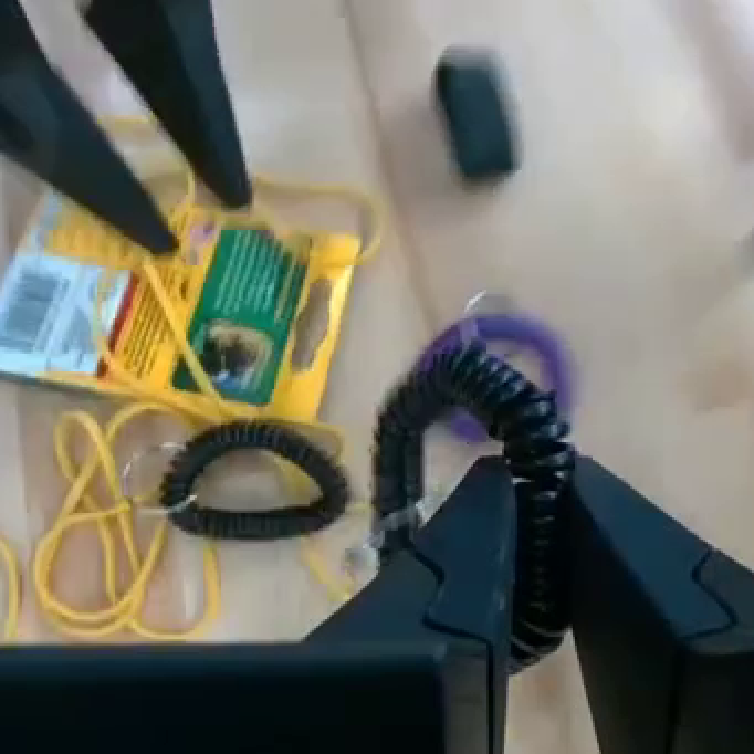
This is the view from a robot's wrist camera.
### If a gradient fades the image to black at its top edge, which of the small black block near 476,111 or the coil would be dimmed more?
the small black block

### If the picture loses rows of pixels from its top, does the coil outlast the small black block near 476,111?
yes

### Suppose a radar at the camera lens pinged once. Would the echo off the small black block near 476,111 arrive before the echo off the coil?
no

### Suppose you list the objects from nearest to farthest relative to the camera. Is the small black block near 476,111 listed later than the coil?
yes

### Should a person facing the camera turn right to look at the coil?
no

